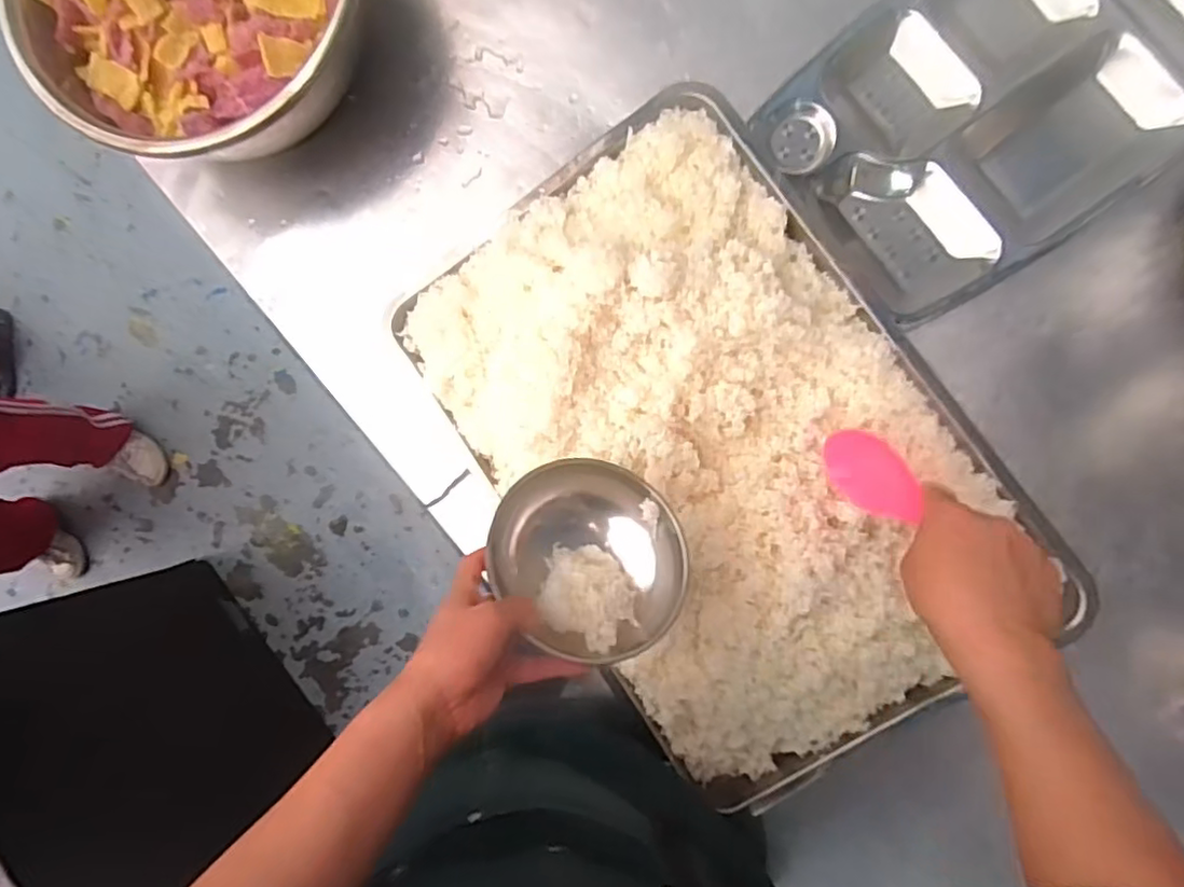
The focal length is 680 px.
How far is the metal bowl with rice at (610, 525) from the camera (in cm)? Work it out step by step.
Opposite edges: (586, 458), (586, 665)
Physical size: about 15.9 cm
Apparent size = 665 - 458 = 207 px
Distance from the camera = focal length * physical size / apparent size = 680 * 15.9 / 207 = 52.2 cm
